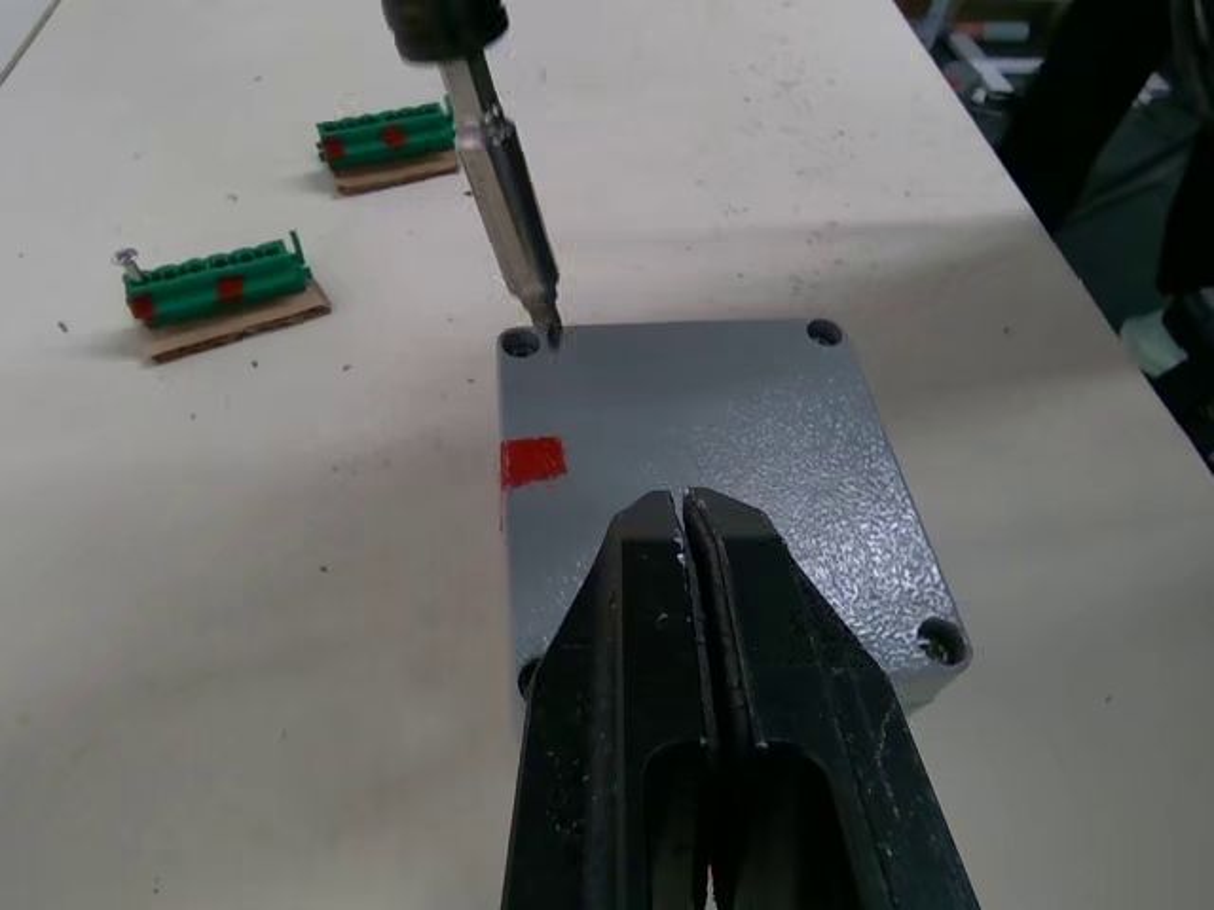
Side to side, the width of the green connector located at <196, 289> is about 1.6 centimetres.
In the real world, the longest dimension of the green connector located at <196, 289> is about 4.9 centimetres.
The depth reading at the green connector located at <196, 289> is 21.2 centimetres.
